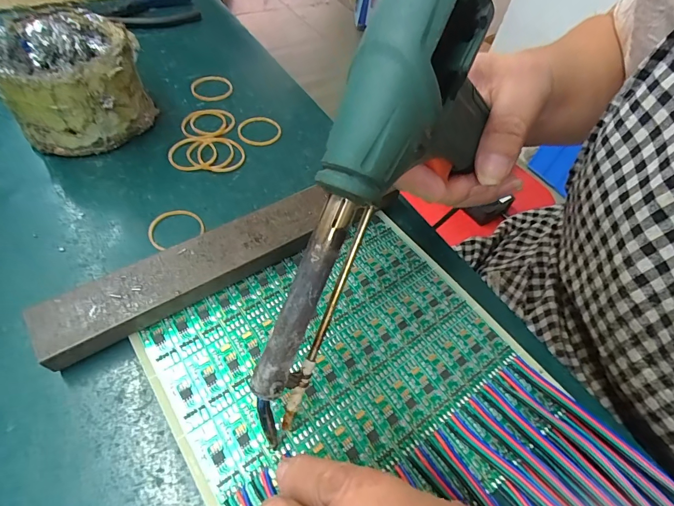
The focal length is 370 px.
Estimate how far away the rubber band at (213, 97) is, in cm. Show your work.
Edges: (190, 88), (233, 88)
Actual span ~ 3.6 cm
Span in the image = 233 - 190 = 43 px
Depth = focal length * actual span / span in the image = 370 * 3.6 / 43 = 31.0 cm
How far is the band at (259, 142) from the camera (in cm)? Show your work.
Edges: (236, 131), (281, 131)
Actual span ~ 3.5 cm
Span in the image = 281 - 236 = 45 px
Depth = focal length * actual span / span in the image = 370 * 3.5 / 45 = 28.8 cm
